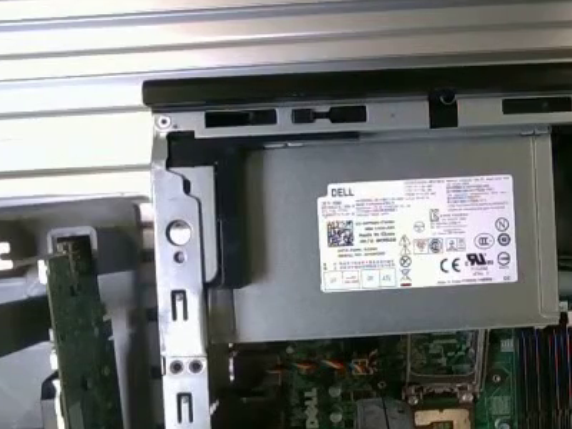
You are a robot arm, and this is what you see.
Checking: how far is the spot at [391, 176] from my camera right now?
Maybe 8.7 in.
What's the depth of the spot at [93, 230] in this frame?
Depth: 13.7 in.
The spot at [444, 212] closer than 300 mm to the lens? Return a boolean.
True
